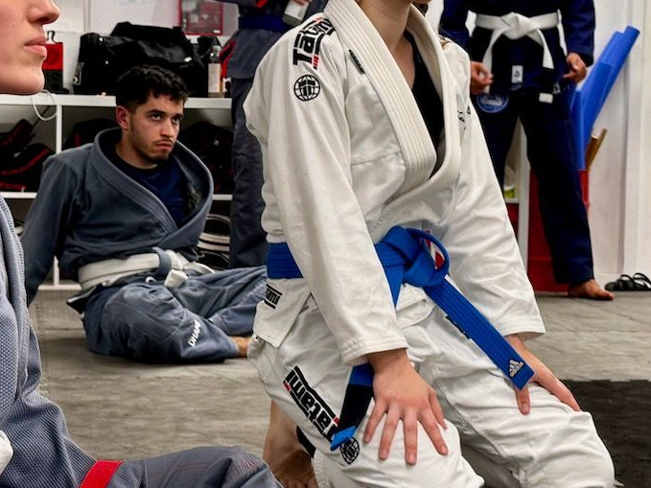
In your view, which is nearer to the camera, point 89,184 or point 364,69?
point 364,69

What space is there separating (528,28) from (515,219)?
3.39ft

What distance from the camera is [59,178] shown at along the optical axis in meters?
4.10

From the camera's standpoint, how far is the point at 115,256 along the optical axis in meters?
4.16

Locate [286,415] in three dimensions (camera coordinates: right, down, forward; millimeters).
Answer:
(-76, 329, 2480)

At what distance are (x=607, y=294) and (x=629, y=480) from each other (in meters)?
3.08

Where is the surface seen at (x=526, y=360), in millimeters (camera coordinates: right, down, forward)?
(375, 218, 2433)

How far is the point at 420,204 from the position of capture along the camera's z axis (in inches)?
94.5

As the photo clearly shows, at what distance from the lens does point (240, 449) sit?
1.56 metres

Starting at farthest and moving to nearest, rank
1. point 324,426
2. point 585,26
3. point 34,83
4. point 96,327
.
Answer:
point 585,26
point 96,327
point 324,426
point 34,83

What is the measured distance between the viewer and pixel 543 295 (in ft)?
18.9

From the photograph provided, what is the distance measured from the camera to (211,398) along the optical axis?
3.41 meters

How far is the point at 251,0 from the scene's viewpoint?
4.97m

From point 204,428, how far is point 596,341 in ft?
6.12

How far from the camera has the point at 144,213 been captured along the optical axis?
4.16 m

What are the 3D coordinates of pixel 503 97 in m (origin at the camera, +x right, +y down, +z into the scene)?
(0.76, -0.63, 5.54)

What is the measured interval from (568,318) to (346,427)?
2.97 meters

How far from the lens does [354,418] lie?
2170 mm

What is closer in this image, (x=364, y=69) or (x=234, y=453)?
(x=234, y=453)

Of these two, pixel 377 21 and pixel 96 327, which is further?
pixel 96 327

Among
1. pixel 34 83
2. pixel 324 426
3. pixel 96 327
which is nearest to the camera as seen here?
pixel 34 83

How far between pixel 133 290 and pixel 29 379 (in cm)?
264

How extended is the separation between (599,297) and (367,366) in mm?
3670
